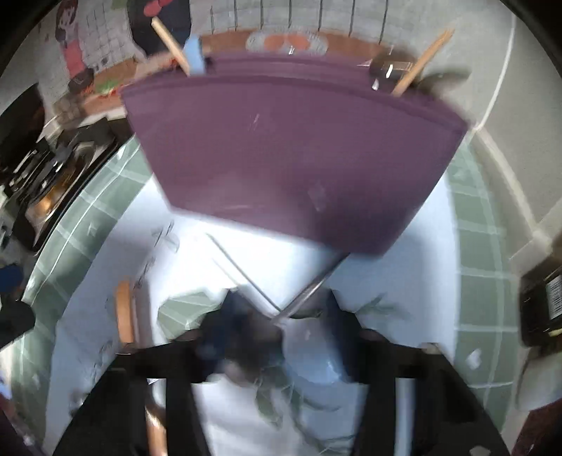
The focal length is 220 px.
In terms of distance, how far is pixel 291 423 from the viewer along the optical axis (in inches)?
3.47

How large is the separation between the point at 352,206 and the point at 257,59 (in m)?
0.120

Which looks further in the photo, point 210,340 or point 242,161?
point 242,161

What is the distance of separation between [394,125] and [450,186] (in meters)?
0.178

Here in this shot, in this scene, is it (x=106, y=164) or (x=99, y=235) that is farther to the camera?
(x=106, y=164)

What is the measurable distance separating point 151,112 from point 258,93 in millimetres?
62

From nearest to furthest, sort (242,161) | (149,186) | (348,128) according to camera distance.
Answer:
(348,128)
(242,161)
(149,186)

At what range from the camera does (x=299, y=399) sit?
0.097 m

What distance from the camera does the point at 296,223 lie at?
0.422 feet

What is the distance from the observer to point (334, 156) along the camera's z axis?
84 millimetres

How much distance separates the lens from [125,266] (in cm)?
13.9

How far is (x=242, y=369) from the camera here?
0.349ft

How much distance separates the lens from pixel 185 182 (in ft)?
0.411

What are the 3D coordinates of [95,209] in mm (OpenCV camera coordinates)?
(-190, -30, 160)

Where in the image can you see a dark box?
(541,305)

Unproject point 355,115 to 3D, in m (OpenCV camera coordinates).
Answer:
(0.028, -0.045, 0.067)

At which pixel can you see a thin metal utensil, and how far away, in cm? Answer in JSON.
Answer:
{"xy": [316, 284], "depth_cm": 13.4}

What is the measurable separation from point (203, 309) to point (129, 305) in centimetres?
5.2

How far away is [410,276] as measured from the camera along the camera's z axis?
13.5 cm
